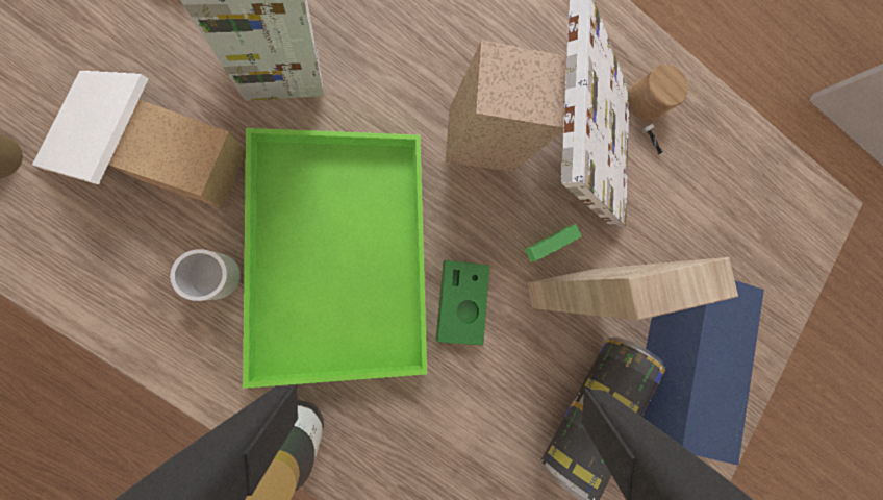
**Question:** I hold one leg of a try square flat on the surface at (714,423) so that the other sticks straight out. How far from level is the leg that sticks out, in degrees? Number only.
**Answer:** 90

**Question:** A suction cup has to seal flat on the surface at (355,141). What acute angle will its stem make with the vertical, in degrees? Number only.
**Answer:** 85

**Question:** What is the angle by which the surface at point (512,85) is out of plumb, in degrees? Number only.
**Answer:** 90

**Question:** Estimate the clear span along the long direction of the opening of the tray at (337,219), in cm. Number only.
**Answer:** 19.7

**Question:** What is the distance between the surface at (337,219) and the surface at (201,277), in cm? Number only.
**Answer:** 11.7

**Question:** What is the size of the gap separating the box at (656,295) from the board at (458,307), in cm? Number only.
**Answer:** 4.1

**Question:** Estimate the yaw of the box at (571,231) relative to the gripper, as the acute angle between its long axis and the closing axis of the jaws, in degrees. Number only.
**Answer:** 28

